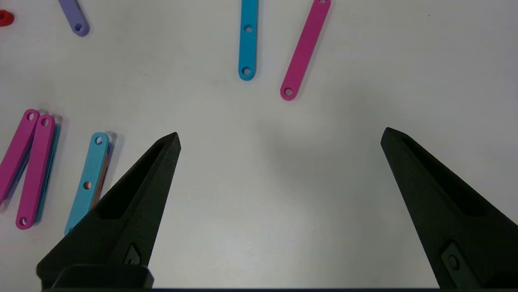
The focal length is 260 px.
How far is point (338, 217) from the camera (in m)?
0.260
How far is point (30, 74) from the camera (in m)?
0.325
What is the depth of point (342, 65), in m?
0.282
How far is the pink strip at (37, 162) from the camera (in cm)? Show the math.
Physical size ≈ 12.8 cm
Edge pixels: (24, 229), (48, 114)
Apparent size = √((48 − 24)² + (229 − 114)²) = 117 px
Depth = focal length × physical size / apparent size = 260 × 12.8 / 117 = 28.4 cm
